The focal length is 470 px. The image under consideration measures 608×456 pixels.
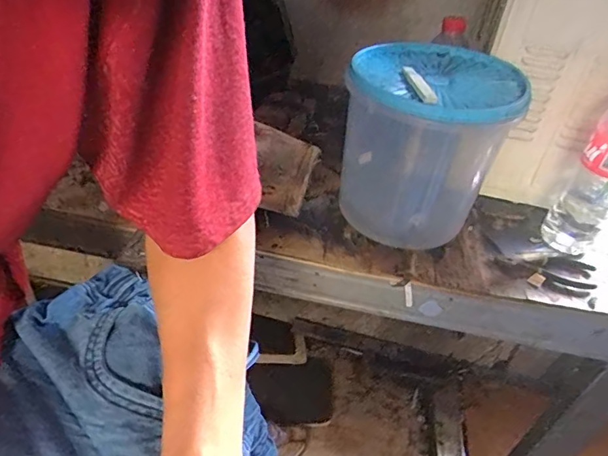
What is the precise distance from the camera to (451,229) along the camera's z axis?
1.987 ft

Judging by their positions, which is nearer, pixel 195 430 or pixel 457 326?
pixel 195 430

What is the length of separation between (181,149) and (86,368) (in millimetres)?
191

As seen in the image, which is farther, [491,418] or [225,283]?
[491,418]

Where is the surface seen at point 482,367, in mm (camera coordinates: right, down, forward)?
(514, 403, 1358)

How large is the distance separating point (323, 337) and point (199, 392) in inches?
42.60

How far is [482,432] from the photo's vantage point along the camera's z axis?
1365 mm

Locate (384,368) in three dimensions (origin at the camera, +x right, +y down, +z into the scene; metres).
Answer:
(0.233, 0.405, 1.360)

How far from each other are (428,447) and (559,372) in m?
0.401

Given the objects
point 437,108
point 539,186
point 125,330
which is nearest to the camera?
point 125,330

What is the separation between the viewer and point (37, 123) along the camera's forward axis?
0.771ft

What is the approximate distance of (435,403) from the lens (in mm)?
1278

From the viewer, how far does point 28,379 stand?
348mm

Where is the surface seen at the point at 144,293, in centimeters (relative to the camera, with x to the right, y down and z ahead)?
(-13.9, 5.7, 40.8)

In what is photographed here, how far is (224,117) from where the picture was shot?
27.8cm

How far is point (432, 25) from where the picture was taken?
2.768 feet

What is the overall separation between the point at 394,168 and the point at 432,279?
0.443 ft

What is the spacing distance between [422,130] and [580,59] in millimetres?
222

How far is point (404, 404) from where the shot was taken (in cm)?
130.2

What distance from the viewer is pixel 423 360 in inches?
53.84

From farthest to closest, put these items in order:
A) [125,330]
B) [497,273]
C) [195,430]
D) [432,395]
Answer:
[432,395] → [497,273] → [125,330] → [195,430]

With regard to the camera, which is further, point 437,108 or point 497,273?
point 497,273

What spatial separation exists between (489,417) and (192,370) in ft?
4.244
